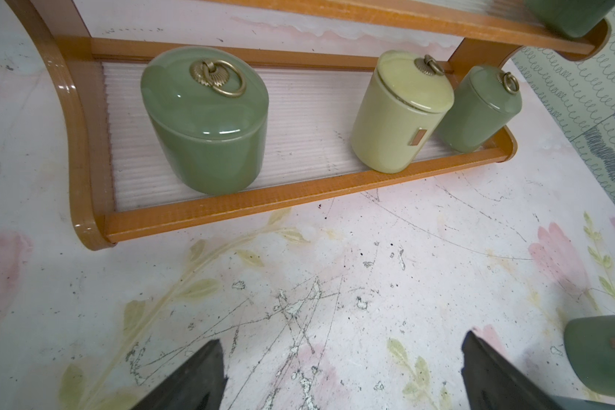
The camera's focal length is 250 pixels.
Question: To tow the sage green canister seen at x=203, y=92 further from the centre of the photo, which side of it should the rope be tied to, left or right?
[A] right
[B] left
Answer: B

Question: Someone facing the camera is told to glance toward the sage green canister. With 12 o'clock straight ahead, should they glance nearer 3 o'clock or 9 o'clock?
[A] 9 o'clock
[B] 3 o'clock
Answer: B

